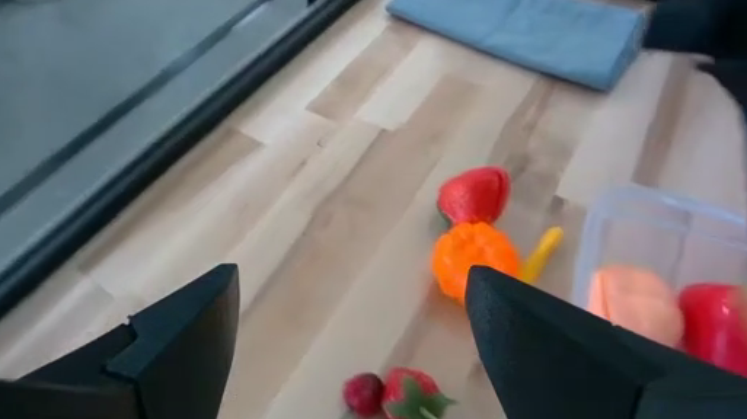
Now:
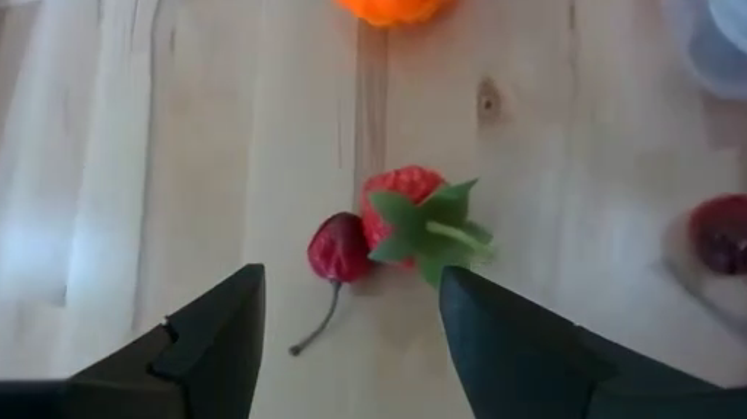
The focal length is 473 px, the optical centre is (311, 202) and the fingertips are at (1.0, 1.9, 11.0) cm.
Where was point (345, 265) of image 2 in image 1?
[364, 403]
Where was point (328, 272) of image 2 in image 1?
[352, 401]
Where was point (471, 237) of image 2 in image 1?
out of view
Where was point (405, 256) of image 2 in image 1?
[401, 418]
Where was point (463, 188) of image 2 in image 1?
[449, 402]
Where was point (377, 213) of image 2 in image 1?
[400, 386]
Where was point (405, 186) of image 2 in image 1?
[422, 382]
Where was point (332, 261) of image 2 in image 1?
[358, 396]
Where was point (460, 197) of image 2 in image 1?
[444, 405]
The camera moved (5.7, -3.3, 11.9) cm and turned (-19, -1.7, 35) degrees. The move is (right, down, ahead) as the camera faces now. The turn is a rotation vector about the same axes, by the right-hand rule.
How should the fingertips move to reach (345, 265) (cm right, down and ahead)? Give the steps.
Match in image 1: (364, 403)
Lens distortion: small
With the camera's turn undone = (364, 403) rotated by (19, 1.7, -35) degrees = (429, 180)
Shift in y = 180 − 265 = -85 px
Pixels from centre = 180 − 202 = -22 px
Depth = (focal length × move down − pixels from centre × move ahead) / shift = (473 × (-3.3) − (-22) × 11.9) / (-85) = (-1560.9 − (-261.8)) / (-85) = -1299.1 / (-85) = 15.3 cm
Right of the camera = (x − centre x) × depth / focal length = (345 − 311) × 15.3 / 473 = 1.1 cm
Down from the camera = (y − centre y) × depth / focal length = (265 − 202) × 15.3 / 473 = 2.0 cm
Offset = (right, down, depth) − fingertips = (1.1, 2.0, 15.3) − (1.0, 1.9, 11.0) = (0.1, 0.1, 4.3) cm
Would the fingertips close on that exact spot? no
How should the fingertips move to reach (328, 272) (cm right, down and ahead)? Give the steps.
Match in image 1: (352, 401)
Lens distortion: small
With the camera's turn undone = (352, 401) rotated by (19, 1.7, -35) degrees = (418, 184)
Shift in x = 418 − 328 = 90 px
Pixels from centre = 418 − 311 = 107 px
Depth = (focal length × move right − pixels from centre × move ahead) / shift = (473 × 5.7 − 107 × 11.9) / 90 = (2696.1 − 1273.3) / 90 = 1422.8 / 90 = 15.8 cm
Right of the camera = (x − centre x) × depth / focal length = (328 − 311) × 15.8 / 473 = 0.6 cm
Down from the camera = (y − centre y) × depth / focal length = (272 − 202) × 15.8 / 473 = 2.3 cm
Offset = (right, down, depth) − fingertips = (0.6, 2.3, 15.8) − (1.0, 1.9, 11.0) = (-0.4, 0.4, 4.8) cm
Would the fingertips close on that exact spot? no
